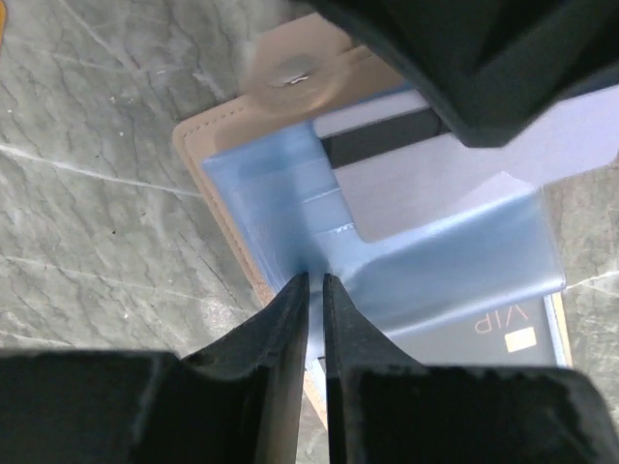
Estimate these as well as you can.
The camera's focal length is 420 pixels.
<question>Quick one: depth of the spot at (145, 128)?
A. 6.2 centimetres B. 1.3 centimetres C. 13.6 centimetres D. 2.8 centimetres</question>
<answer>C</answer>
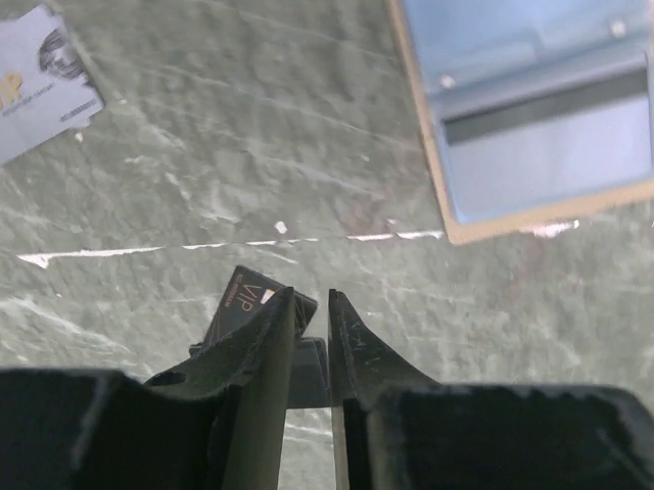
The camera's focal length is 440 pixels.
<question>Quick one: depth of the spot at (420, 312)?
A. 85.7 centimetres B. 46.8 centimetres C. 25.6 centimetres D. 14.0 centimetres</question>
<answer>C</answer>
